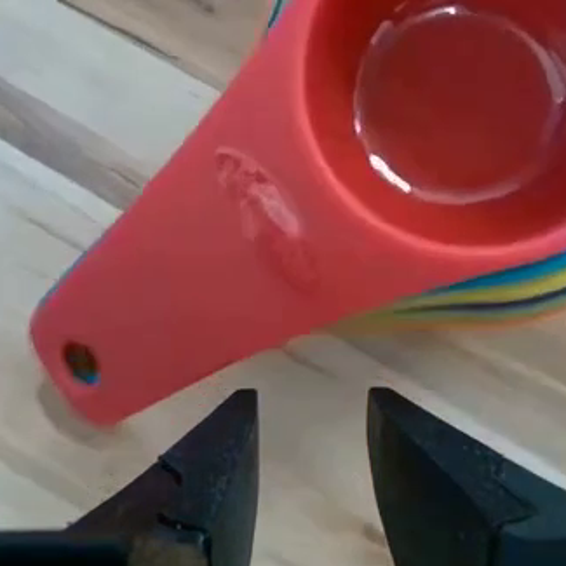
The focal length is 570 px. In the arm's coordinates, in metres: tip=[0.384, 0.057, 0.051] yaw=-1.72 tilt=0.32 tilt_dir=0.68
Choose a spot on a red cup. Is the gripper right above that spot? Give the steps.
Red cup: at (267, 242)
Going straight down, the gripper lands at: (347, 349)
Offset right in the picture ≈ -0.008 m
Offset up in the picture ≈ 0.032 m
Picture right, in the arm's axes = (cos(yaw), sin(yaw)) = (cos(-1.72), sin(-1.72)) = (-0.149, -0.989)
Picture up, in the arm's axes = (-sin(yaw), cos(yaw)) = (0.989, -0.149)
Move = offset right × picture right + offset up × picture up = -0.008 × (-0.149, -0.989) + 0.032 × (0.989, -0.149) = (0.033, 0.003) m
Target = tip + move = (0.384, 0.057) + (0.033, 0.003) = (0.417, 0.060) m
Length of the move = √(0.033² + 0.003²) = 0.033 m
Lined up (within 0.02 m)? 0.033 ≥ 0.02, so no
